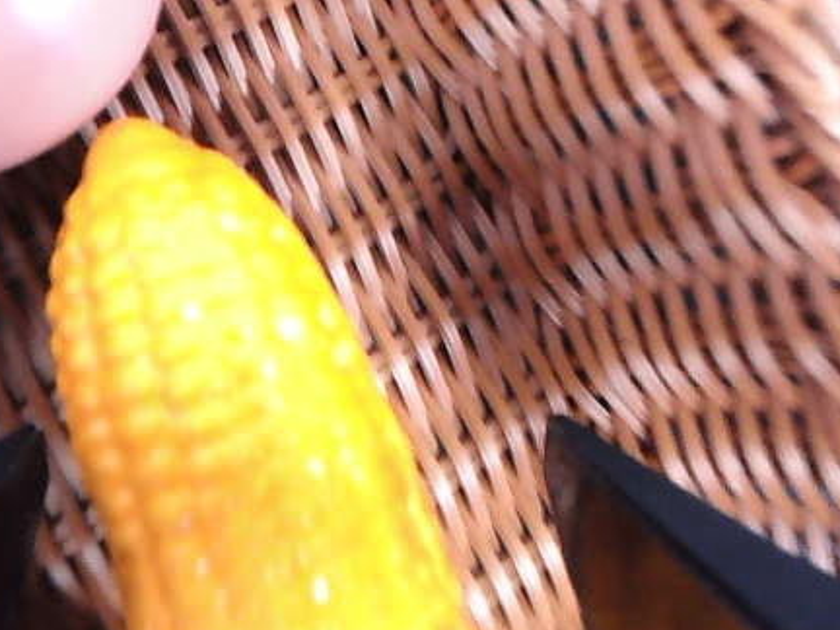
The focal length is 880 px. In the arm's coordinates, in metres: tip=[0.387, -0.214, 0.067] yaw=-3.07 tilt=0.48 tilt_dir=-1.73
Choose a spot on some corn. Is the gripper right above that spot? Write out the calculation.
Corn: pixel (247, 428)
Spot straight below the gripper: (305, 444)
Error right in the picture ≈ -0.009 m
Error up in the picture ≈ 0.004 m
Picture right, in the arm's axes = (cos(yaw), sin(yaw)) = (cos(-3.07), sin(-3.07)) = (-0.997, -0.072)
Picture up, in the arm's axes = (-sin(yaw), cos(yaw)) = (0.072, -0.997)
Move = error right * picture right + error up * picture up = -0.009 * (-0.997, -0.072) + 0.004 * (0.072, -0.997) = (0.009, -0.003) m
Target = tip + move = (0.387, -0.214) + (0.009, -0.003) = (0.396, -0.217) m
Distance to move = sqrt(0.009^2 + (-0.003)^2) = 0.009 m
Lined up (within 0.02 m)? 0.009 < 0.02, so yes
